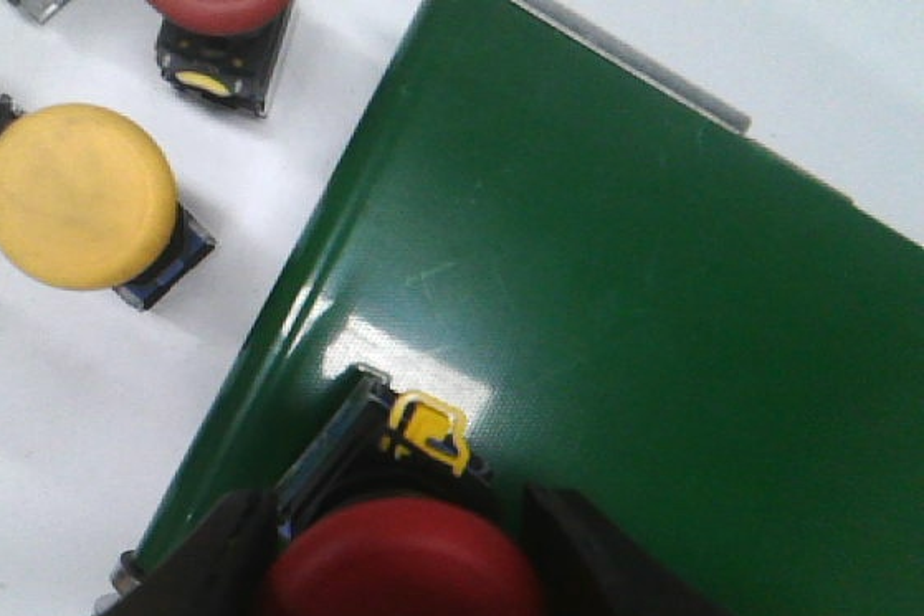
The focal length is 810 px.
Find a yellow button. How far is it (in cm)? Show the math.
Pixel: (76, 182)
Opposite edges: (79, 104), (79, 288)
Apparent span = 288 − 104 = 184 px
Real span ≈ 3.7 cm
Distance from the camera = focal length × real span ÷ apparent span = 810 × 3.7 ÷ 184 = 16.3 cm
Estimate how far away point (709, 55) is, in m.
0.258
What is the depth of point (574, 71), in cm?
18.1
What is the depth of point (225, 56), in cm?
20.0
